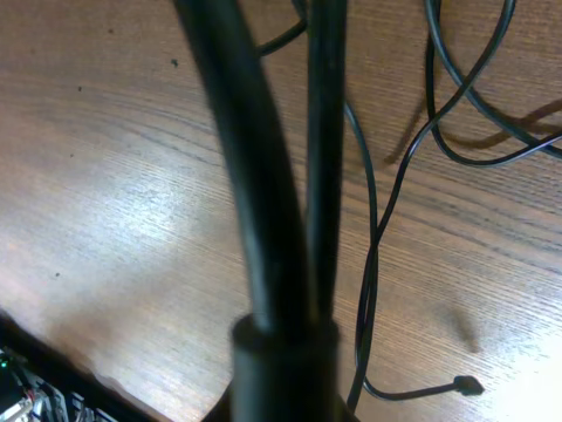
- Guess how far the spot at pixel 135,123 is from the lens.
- approx. 288 mm
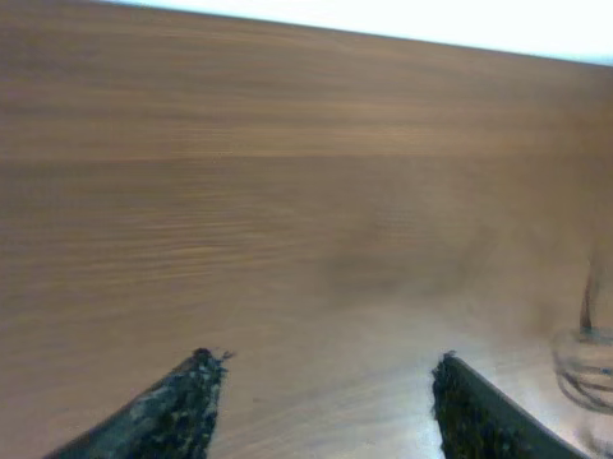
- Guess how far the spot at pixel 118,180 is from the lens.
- approx. 359 mm
